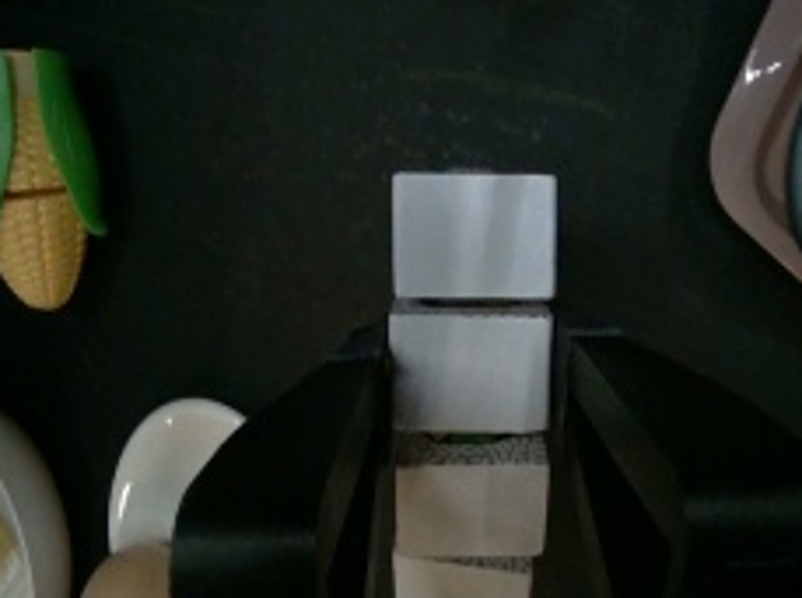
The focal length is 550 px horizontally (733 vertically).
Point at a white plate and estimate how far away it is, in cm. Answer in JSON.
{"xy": [173, 449], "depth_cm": 24.7}
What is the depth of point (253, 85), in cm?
23.0
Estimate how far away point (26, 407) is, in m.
0.284
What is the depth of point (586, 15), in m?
0.189
